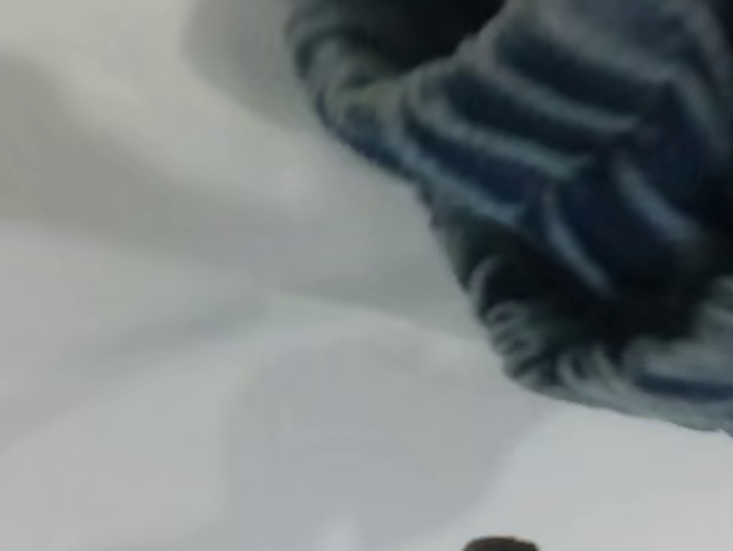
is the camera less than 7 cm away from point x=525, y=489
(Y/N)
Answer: N
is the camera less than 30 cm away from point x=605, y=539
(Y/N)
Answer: Y
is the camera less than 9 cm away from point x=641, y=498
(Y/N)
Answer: N
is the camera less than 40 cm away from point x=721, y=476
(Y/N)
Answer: Y
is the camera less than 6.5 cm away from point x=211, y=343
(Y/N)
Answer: N
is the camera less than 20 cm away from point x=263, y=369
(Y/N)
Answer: Y
